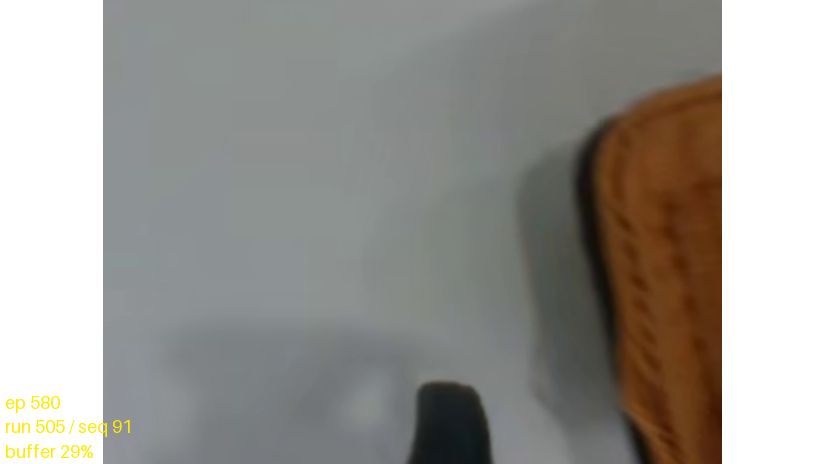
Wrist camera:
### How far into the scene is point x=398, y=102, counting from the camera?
22.4 inches

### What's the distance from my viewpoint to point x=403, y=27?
22.8 inches

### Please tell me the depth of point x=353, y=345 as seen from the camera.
21.0 inches

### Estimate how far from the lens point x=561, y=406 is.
20.9 inches

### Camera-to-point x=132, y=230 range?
21.3 inches

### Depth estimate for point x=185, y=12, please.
22.7 inches

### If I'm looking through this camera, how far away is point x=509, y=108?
22.5 inches

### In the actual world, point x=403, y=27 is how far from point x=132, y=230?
7.5 inches

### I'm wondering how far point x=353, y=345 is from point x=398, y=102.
5.5 inches

